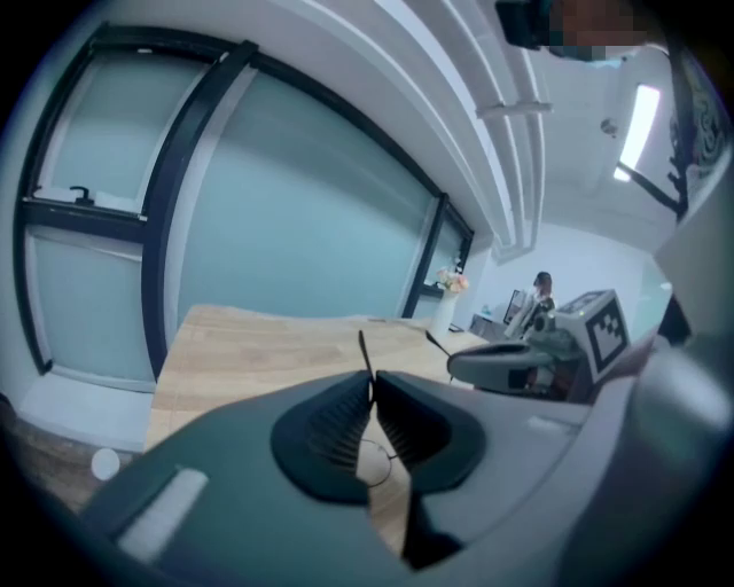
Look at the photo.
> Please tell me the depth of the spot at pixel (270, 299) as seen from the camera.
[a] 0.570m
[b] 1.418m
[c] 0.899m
[c]
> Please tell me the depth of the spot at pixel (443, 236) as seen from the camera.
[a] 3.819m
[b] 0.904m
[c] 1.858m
[c]
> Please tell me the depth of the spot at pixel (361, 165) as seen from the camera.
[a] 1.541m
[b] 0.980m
[b]
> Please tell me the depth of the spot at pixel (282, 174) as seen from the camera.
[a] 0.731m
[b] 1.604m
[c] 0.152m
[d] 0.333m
[a]
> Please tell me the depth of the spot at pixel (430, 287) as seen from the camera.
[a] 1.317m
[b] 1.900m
[b]
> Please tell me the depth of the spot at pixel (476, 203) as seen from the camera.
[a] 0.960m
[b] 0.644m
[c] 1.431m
[c]
